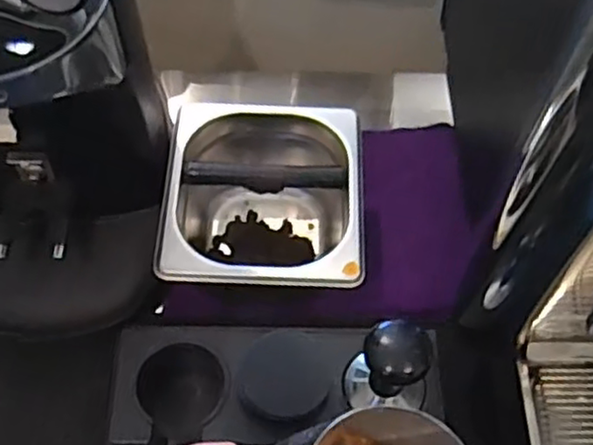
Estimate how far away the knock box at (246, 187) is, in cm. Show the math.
Edge pixels: (163, 198), (362, 198)
Actual size ~ 17.3 cm
Size in the image = 362 - 163 = 199 px
Focal length ~ 690 px
Distance from the camera = focal length * actual size / size in the image = 690 * 17.3 / 199 = 60.0 cm
